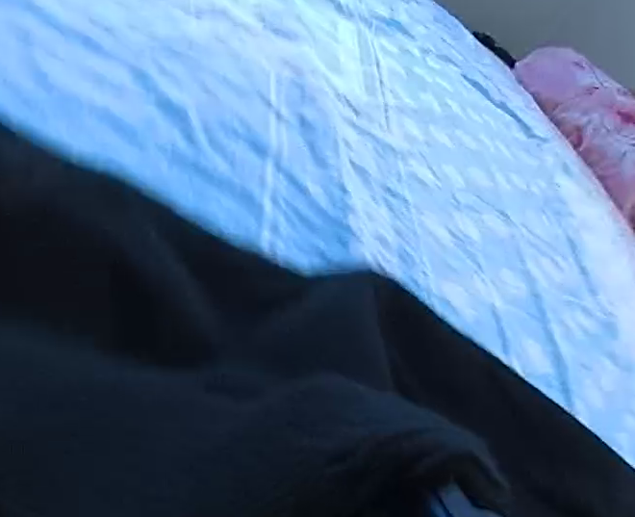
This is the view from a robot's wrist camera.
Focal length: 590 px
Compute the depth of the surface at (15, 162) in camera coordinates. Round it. 6in
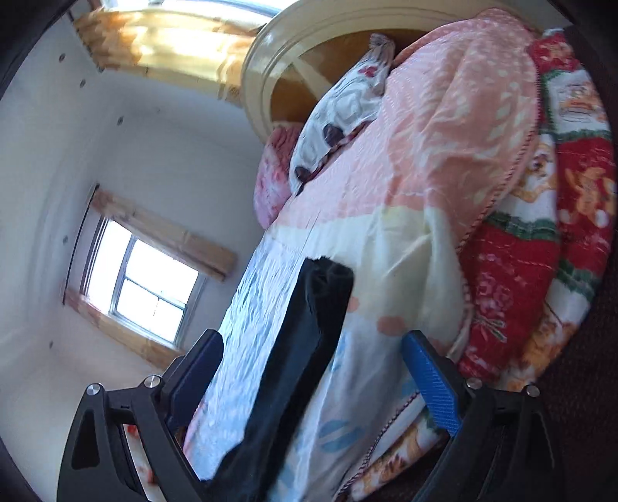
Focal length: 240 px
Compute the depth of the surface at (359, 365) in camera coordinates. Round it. 5in
